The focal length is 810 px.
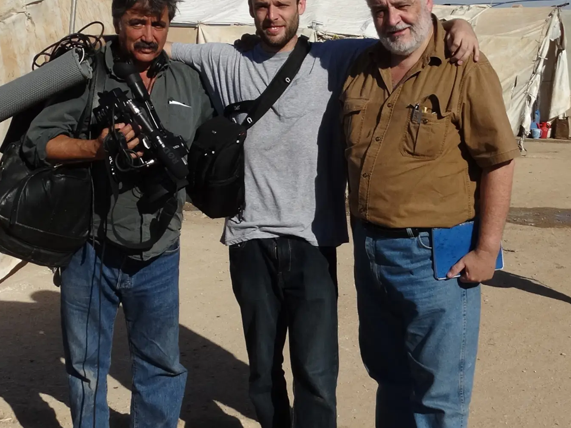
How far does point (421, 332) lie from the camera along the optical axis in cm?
287

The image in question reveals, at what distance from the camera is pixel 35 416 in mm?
4059

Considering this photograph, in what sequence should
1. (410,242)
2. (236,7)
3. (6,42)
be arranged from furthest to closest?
(236,7) → (6,42) → (410,242)

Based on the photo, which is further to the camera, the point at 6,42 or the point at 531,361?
the point at 6,42

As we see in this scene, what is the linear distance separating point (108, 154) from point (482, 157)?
1.27 meters

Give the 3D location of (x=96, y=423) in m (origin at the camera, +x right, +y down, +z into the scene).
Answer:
(-0.73, 0.81, 3.18)

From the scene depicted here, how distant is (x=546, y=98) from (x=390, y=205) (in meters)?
14.5

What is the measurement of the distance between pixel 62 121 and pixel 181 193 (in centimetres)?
53

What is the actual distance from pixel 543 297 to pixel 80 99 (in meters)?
4.18

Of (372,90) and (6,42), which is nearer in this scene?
(372,90)

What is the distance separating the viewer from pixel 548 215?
29.1 ft

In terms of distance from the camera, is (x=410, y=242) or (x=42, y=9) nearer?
(x=410, y=242)

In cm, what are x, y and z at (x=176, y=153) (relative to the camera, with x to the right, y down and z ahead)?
(-37, -20, 278)

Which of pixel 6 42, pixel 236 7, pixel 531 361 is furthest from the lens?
pixel 236 7

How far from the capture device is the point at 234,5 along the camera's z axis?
46.4 ft

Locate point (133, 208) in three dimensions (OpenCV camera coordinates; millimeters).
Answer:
(-556, -21, 3005)

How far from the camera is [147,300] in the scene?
10.2 ft

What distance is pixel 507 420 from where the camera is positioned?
159 inches

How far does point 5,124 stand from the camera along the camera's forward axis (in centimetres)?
638

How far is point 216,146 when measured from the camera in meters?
2.92

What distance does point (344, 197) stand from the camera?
128 inches

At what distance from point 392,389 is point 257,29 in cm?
150

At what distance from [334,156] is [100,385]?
1268mm
